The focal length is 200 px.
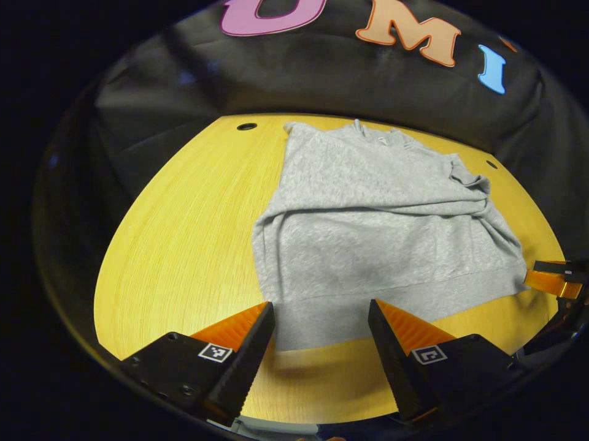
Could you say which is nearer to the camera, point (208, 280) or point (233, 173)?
point (208, 280)

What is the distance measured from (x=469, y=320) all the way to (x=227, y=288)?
0.276 metres

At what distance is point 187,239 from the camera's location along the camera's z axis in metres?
0.221

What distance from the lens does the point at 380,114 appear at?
465 mm

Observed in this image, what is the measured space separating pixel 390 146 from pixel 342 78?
0.883 feet

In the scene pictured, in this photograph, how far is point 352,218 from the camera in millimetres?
233

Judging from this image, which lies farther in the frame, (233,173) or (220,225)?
(233,173)

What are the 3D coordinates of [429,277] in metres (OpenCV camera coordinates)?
(0.152, 0.076, 0.177)

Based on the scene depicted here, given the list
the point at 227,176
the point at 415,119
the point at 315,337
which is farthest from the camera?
the point at 415,119

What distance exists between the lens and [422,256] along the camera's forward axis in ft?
0.647

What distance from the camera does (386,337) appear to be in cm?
8.3

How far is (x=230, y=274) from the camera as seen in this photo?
0.193 meters

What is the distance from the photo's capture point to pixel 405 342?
72mm

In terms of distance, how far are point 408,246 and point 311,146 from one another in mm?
215

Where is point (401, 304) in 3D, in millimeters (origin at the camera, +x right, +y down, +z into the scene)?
(104, 97, 158)

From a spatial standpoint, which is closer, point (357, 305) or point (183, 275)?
point (357, 305)

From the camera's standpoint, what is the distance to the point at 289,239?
206mm

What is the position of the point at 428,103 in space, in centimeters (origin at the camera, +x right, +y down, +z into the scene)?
(38.4, -41.5, 38.8)

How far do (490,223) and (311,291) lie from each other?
319 millimetres

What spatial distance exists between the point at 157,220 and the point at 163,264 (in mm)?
87

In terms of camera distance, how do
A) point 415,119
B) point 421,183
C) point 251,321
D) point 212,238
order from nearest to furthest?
1. point 251,321
2. point 212,238
3. point 421,183
4. point 415,119

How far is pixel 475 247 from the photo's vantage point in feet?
0.617

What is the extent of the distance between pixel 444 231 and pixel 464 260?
57 mm
